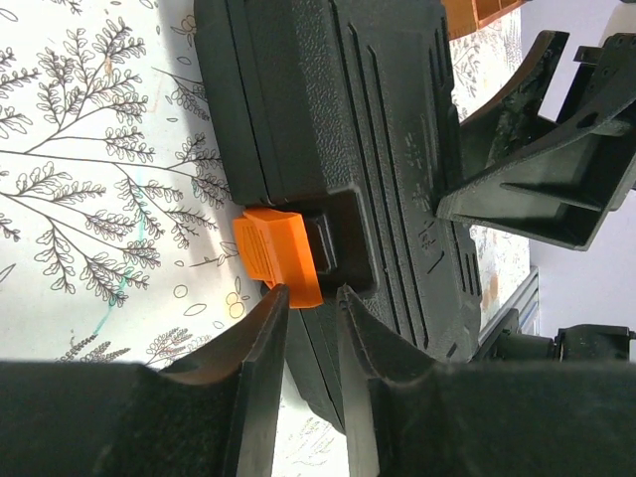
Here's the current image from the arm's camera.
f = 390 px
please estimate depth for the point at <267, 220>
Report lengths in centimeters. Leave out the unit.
14.9
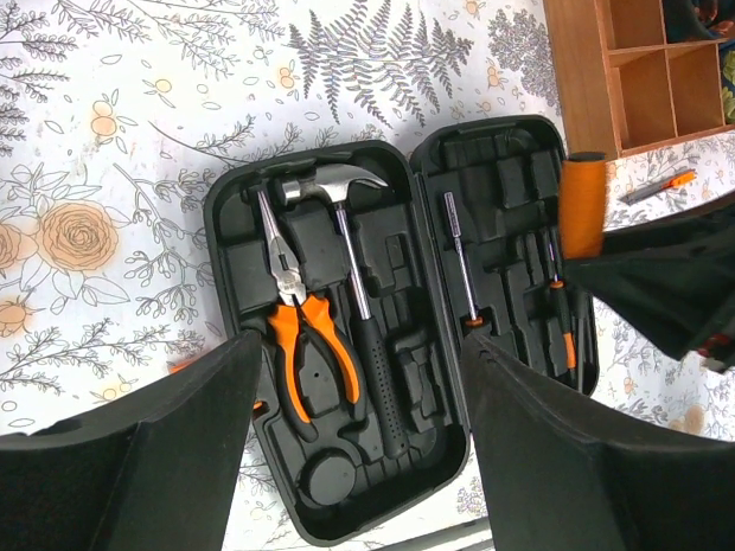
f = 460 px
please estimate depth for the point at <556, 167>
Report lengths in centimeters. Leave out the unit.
38.2
